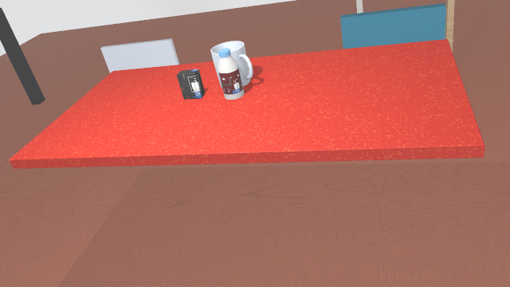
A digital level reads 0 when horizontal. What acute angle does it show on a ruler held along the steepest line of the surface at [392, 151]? 88°
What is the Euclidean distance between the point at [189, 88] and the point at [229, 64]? 147 millimeters
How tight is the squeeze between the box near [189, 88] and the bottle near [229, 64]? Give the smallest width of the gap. 65 millimeters
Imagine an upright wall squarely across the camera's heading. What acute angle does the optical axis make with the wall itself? 59°
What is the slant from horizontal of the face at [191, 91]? 90°
